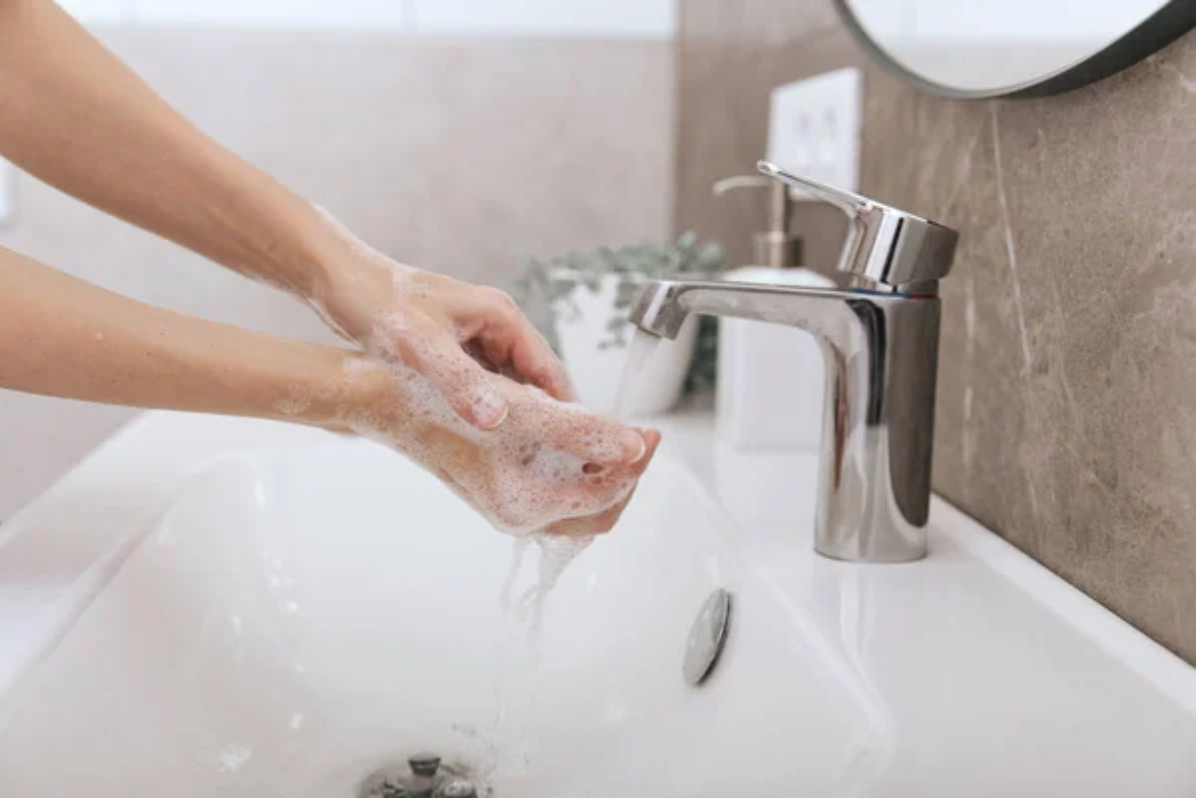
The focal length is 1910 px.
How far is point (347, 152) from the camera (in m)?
1.609
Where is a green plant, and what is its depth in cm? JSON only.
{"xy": [630, 274], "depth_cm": 121.2}
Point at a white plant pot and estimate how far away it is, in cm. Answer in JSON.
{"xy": [612, 358], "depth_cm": 121.1}
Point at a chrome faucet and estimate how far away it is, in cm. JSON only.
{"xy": [856, 366], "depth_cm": 87.6}
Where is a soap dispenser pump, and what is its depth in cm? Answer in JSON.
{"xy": [766, 350], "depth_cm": 107.4}
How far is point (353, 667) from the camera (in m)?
0.954
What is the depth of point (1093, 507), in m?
0.827
